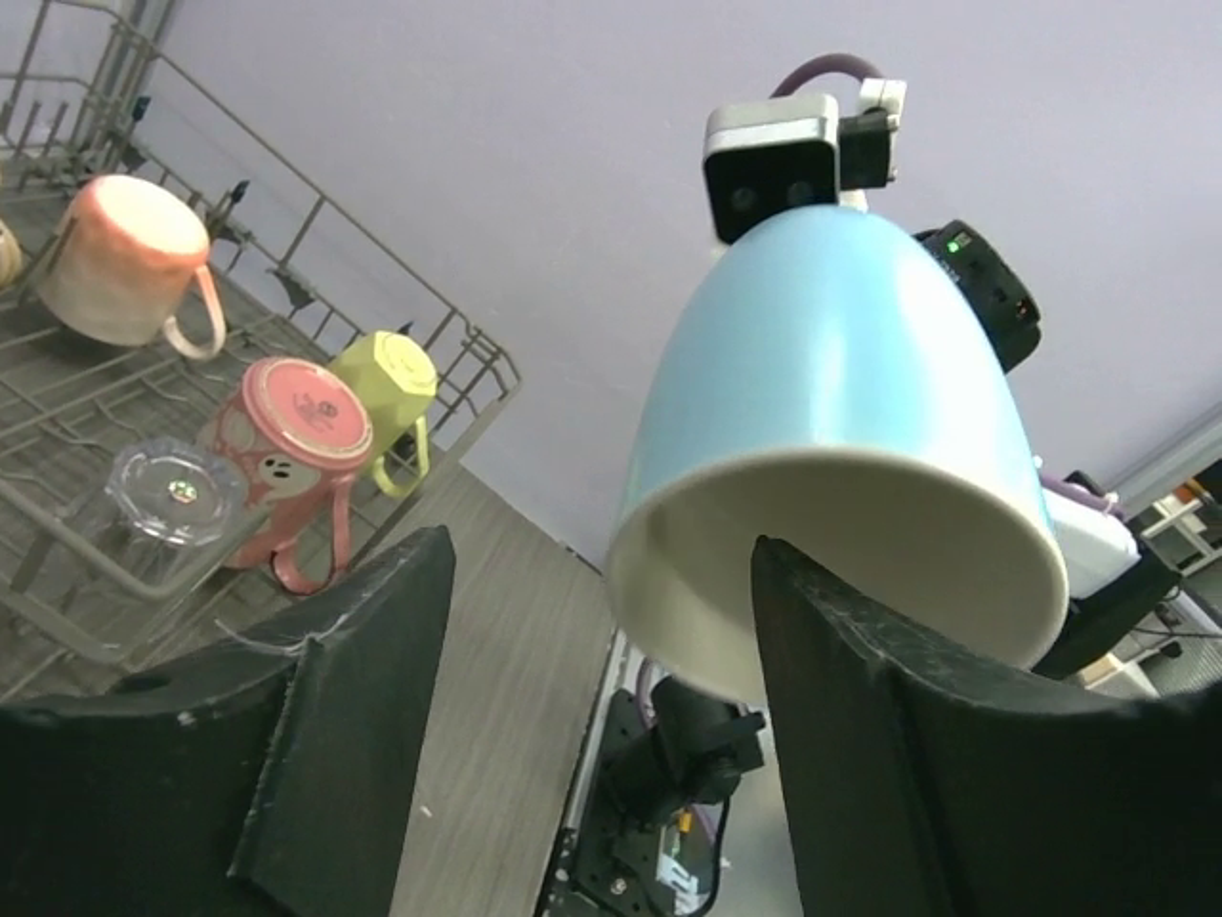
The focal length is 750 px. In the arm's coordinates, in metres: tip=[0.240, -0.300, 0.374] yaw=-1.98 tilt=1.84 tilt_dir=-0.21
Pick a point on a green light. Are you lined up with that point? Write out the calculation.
Green light: pixel (953, 245)
Where the gripper would land if lowered vertically: (600, 546)
Gap right in the image ~ 0.107 m
Gap up in the image ~ 0.184 m
Image right, in the arm's axes = (cos(yaw), sin(yaw)) = (cos(-1.98), sin(-1.98)) = (-0.398, -0.917)
Image up, in the arm's axes = (-sin(yaw), cos(yaw)) = (0.917, -0.398)
Move = gap right * image right + gap up * image up = 0.107 * (-0.398, -0.917) + 0.184 * (0.917, -0.398) = (0.126, -0.171) m
Goal = tip + move = (0.240, -0.300) + (0.126, -0.171) = (0.366, -0.471) m
Length of the move = sqrt(0.126**2 + (-0.171)**2) = 0.212 m
Lined up (within 0.02 m)? 0.212 >= 0.02, so no
